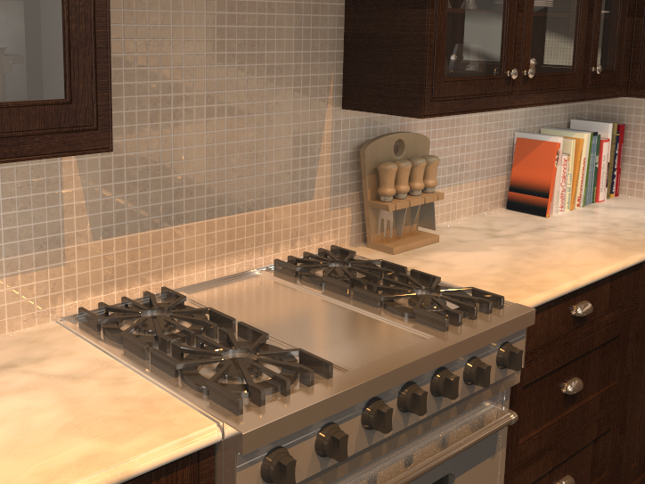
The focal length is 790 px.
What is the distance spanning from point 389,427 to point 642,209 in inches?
74.6

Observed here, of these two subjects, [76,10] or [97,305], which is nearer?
[76,10]

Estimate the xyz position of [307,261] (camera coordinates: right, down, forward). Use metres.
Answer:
(-0.04, 0.05, 2.19)

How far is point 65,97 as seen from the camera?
4.52 ft

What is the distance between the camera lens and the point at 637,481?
2779mm

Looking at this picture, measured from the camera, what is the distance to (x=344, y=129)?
2329mm

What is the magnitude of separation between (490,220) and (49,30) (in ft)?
6.11

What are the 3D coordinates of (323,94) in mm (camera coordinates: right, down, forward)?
(4, -425, 2237)

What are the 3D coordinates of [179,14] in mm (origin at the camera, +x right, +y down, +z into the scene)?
(-344, -546, 1839)

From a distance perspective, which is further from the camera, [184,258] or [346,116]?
[346,116]

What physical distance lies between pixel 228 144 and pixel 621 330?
4.46 ft

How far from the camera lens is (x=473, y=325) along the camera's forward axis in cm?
183

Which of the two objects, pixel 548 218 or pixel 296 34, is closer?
pixel 296 34

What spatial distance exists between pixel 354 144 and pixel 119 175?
81 centimetres

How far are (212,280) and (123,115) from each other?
0.51 m

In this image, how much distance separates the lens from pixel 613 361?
2.53 m

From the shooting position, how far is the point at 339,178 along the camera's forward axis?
92.9 inches

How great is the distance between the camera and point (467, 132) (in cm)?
277

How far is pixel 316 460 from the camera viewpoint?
4.95ft

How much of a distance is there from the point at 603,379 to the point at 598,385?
35mm

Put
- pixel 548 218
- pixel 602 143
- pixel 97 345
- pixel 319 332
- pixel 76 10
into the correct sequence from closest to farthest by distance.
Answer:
pixel 76 10, pixel 97 345, pixel 319 332, pixel 548 218, pixel 602 143

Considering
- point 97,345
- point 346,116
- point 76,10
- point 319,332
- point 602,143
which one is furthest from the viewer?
point 602,143

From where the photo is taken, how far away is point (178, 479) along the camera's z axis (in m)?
1.35
